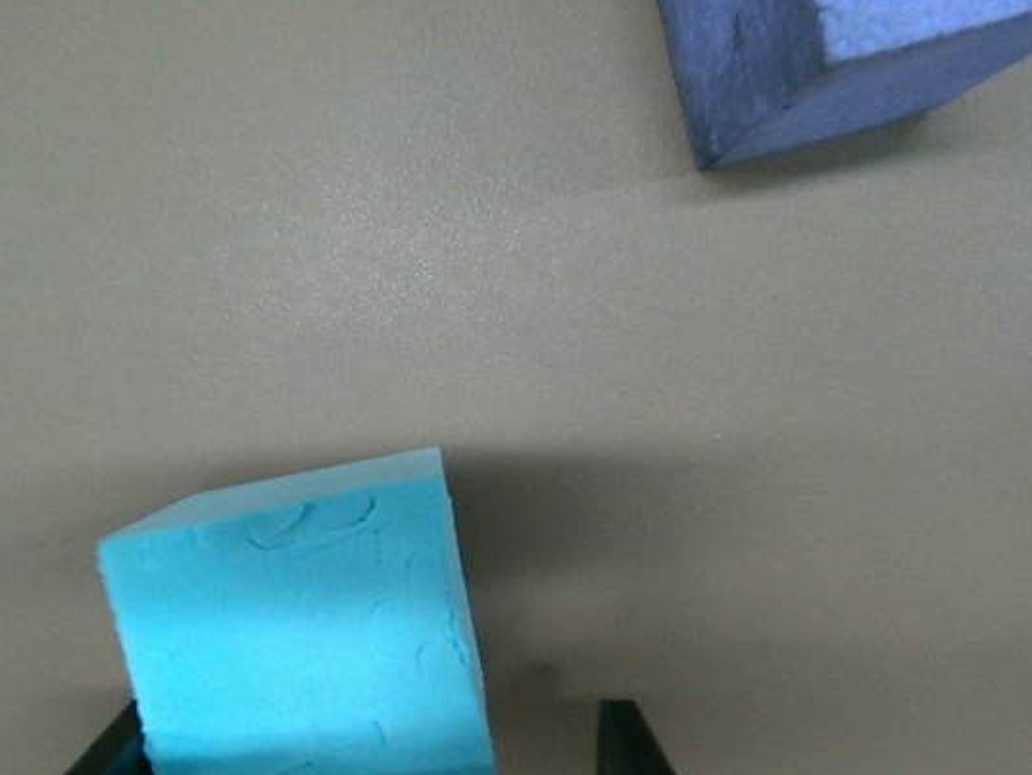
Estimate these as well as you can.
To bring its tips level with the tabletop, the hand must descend 0.02 m.
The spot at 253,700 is 0.06 m above the tabletop.
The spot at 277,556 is 0.06 m above the tabletop.
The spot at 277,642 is 0.06 m above the tabletop.
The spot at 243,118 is 0.00 m above the tabletop.
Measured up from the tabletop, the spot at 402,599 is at 0.06 m.
